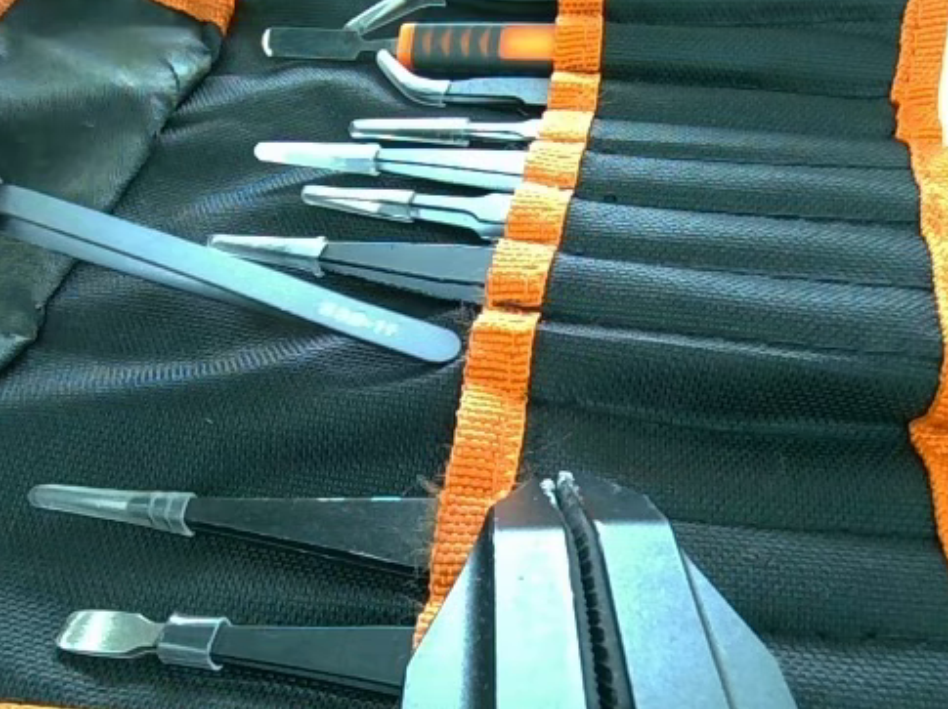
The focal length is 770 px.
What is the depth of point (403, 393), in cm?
12.0
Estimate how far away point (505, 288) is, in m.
0.12
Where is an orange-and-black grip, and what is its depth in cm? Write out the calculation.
Position in the image: (456, 49)
Edges: (397, 49), (552, 49)
Apparent size = 552 − 397 = 155 px
Real size ≈ 3.3 cm
Distance = focal length × real size / apparent size = 770 × 3.3 / 155 = 16.4 cm
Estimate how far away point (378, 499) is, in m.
0.11
